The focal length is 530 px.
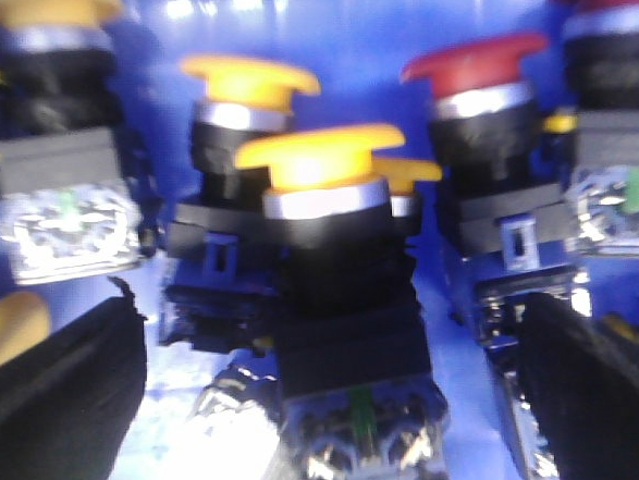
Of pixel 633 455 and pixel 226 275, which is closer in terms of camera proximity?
pixel 633 455

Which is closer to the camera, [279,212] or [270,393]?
[279,212]

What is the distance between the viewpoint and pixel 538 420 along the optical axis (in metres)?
0.10

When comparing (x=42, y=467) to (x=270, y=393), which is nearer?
(x=42, y=467)

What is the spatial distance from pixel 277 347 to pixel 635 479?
0.223ft

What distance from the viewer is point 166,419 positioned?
177 mm

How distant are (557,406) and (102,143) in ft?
0.40

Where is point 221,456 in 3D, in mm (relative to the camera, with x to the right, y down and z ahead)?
(-27, 59, 151)

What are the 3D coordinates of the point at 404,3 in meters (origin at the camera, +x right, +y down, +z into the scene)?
(0.026, -0.073, 0.163)

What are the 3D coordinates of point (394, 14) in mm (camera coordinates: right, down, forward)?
(23, -70, 163)

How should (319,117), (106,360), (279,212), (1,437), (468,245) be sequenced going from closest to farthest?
(1,437) < (106,360) < (279,212) < (468,245) < (319,117)

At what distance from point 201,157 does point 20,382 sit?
0.08 metres

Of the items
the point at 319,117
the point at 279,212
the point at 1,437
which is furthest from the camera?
the point at 319,117

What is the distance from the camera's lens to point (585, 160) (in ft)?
0.46

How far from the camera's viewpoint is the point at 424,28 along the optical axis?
163 millimetres

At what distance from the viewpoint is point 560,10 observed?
6.32 inches

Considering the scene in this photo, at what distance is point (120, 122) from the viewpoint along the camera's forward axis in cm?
15.0

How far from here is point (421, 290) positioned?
6.75 inches

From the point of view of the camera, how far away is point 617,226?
14.4cm

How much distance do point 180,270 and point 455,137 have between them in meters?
0.08

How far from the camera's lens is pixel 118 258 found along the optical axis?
0.15 meters

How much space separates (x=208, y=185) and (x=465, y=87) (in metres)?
0.07

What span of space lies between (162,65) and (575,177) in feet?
0.41
